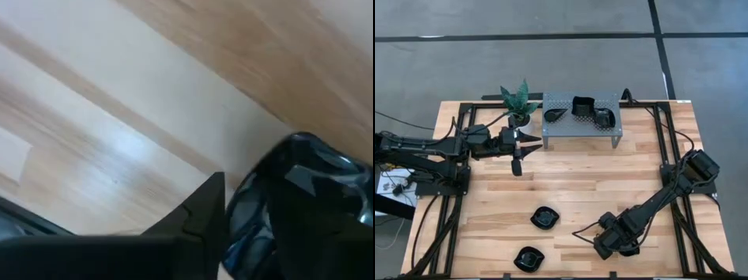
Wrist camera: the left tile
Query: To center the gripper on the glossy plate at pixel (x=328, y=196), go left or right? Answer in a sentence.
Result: Aligning the TCP with the glossy plate at pixel (x=328, y=196) requires a shift to the right.
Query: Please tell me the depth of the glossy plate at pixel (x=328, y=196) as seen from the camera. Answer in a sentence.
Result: The z-distance from the camera to the glossy plate at pixel (x=328, y=196) is 10.3 centimeters.
